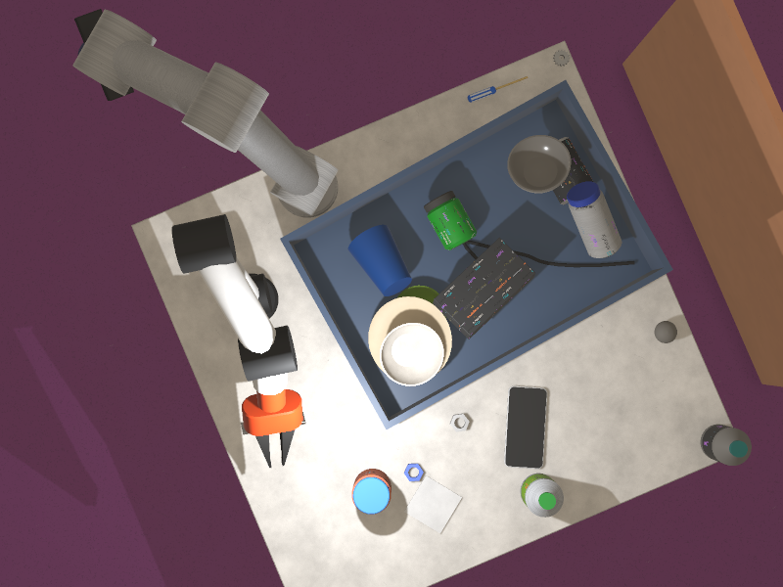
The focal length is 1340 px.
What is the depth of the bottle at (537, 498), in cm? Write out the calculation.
Physical size ~ 6.6 cm
Opposite edges: (529, 508), (554, 482)
Size in pixels = sqrt((554 - 529)**2 + (508 - 482)**2) = 36 px
Depth = focal length * physical size / size in pixels = 1340 * 6.6 / 36 = 245.7 cm
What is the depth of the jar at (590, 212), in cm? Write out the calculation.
Physical size ~ 14.9 cm
Opposite edges: (579, 184), (608, 257)
Size in pixels = sqrt((608 - 579)**2 + (257 - 184)**2) = 79 px
Depth = focal length * physical size / size in pixels = 1340 * 14.9 / 79 = 252.7 cm
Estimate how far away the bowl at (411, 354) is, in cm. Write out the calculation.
Physical size ~ 11.8 cm
Opposite edges: (380, 354), (443, 354)
Size in pixels = 443 - 380 = 63 px
Depth = focal length * physical size / size in pixels = 1340 * 11.8 / 63 = 251.0 cm
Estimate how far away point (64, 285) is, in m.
3.37
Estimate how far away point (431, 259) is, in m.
2.56
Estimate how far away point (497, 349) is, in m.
2.56
